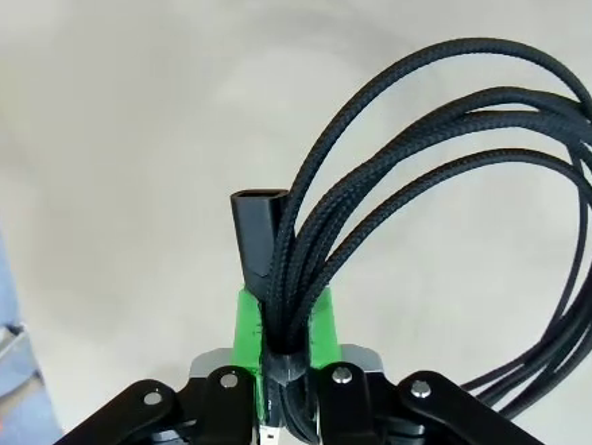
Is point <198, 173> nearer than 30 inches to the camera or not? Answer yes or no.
Yes.

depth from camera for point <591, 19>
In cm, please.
Depth: 24.7 centimeters.

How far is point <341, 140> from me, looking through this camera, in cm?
Approximately 29.6 centimeters.

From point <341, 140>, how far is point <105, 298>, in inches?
Close to 8.7 inches.

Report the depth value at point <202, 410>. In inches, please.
Around 3.8 inches.

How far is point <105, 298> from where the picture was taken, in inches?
That's 14.3 inches.

